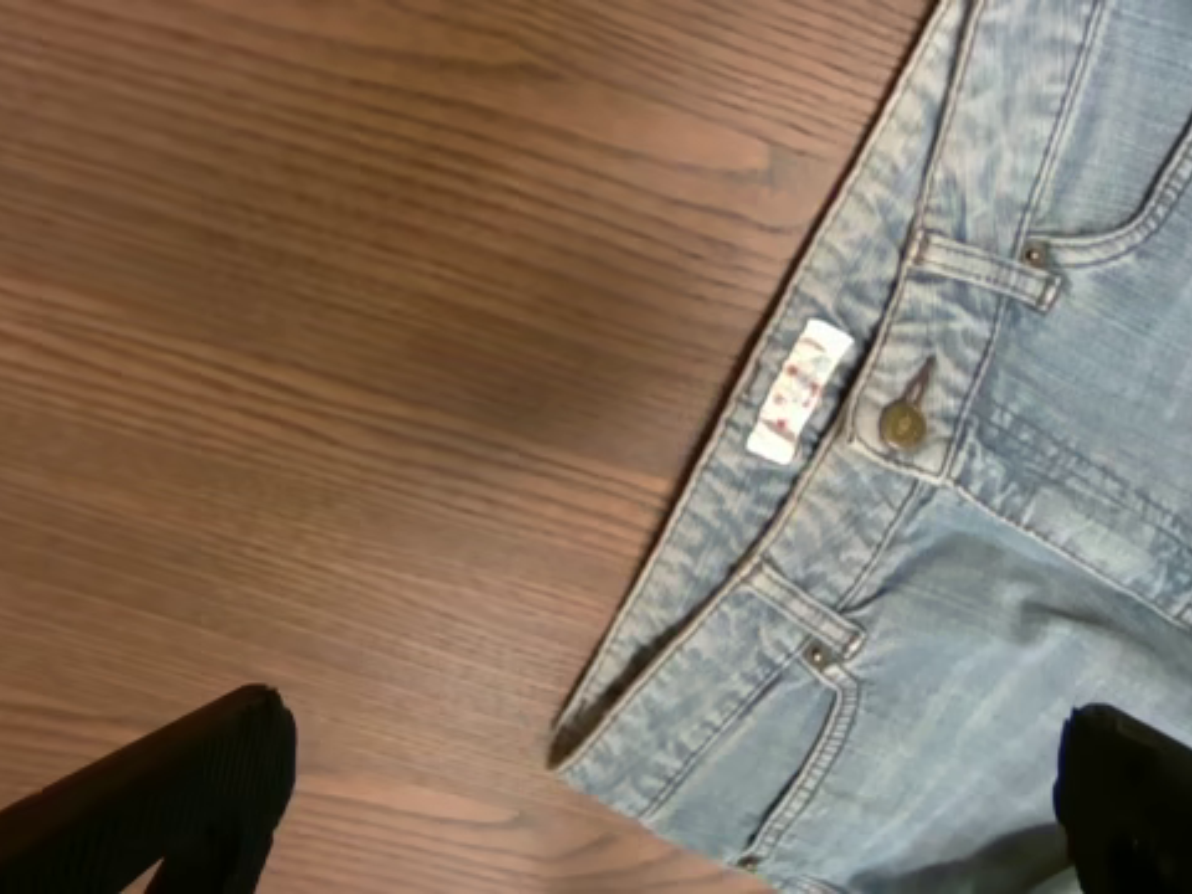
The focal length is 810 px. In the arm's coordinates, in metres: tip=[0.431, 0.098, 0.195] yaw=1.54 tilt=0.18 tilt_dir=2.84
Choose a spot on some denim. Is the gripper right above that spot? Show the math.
Denim: pixel (1143, 227)
Where the gripper would land: (651, 385)
Error right in the image ≈ 0.170 m
Error up in the image ≈ 0.058 m
Image right, in the arm's axes = (cos(yaw), sin(yaw)) = (cos(1.54), sin(1.54)) = (0.031, 1.000)
Image up, in the arm's axes = (-sin(yaw), cos(yaw)) = (-1.000, 0.031)
Move = error right · image right + error up · image up = 0.170 · (0.031, 1.000) + 0.058 · (-1.000, 0.031) = (-0.053, 0.172) m
New position = tip + move = (0.431, 0.098) + (-0.053, 0.172) = (0.378, 0.270) m
Length of the move = √((-0.053)² + 0.172²) = 0.180 m
Lined up (within 0.02 m)? 0.180 ≥ 0.02, so no
